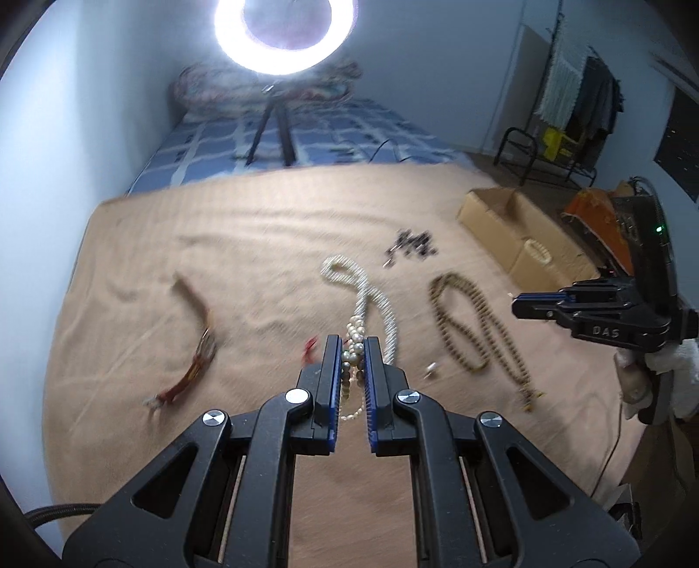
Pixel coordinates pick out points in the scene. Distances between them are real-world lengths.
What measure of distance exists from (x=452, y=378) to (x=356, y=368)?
187 millimetres

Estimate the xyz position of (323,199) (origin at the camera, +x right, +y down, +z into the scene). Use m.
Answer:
(-0.047, -0.130, 0.448)

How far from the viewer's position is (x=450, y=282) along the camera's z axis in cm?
35.1

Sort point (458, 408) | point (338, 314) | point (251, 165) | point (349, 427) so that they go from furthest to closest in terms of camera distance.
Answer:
point (251, 165)
point (338, 314)
point (458, 408)
point (349, 427)

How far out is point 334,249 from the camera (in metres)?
0.365

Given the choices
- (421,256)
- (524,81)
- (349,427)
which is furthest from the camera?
(524,81)

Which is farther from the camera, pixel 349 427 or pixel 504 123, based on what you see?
pixel 504 123

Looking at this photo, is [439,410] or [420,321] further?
[420,321]

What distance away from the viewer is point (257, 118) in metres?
0.834

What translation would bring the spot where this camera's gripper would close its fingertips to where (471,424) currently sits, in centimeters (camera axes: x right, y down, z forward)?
(3.7, 1.0, -6.4)

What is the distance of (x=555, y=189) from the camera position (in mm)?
1819

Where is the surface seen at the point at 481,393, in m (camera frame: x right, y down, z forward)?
(0.139, 0.125, 0.243)

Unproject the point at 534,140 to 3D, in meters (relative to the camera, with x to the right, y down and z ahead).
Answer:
(1.290, -0.948, 1.398)

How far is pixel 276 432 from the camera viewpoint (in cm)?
6.2

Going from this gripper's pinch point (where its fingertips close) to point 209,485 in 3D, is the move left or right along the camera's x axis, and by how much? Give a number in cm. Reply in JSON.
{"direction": "left", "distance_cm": 3.3}

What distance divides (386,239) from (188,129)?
0.878 meters

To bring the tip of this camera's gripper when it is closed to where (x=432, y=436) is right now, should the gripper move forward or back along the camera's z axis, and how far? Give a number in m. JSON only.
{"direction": "back", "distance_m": 0.070}

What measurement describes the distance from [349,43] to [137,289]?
1603mm

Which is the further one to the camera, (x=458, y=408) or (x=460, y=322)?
(x=460, y=322)

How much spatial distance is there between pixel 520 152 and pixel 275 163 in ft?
8.130

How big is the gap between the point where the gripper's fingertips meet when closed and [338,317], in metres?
0.161

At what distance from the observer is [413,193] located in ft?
1.675

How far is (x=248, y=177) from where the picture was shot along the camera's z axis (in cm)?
47.3

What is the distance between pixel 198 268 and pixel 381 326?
0.789 ft

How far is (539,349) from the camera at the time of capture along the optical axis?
0.947 feet

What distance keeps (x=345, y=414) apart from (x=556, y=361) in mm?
292

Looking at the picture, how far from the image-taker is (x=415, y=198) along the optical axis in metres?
0.497
